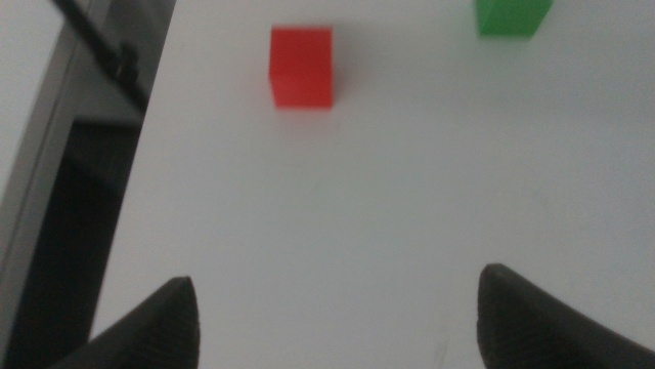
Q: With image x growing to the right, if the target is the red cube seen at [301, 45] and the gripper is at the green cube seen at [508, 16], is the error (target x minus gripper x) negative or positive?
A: Negative
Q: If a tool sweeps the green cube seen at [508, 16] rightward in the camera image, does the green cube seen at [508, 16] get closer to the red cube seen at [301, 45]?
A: No
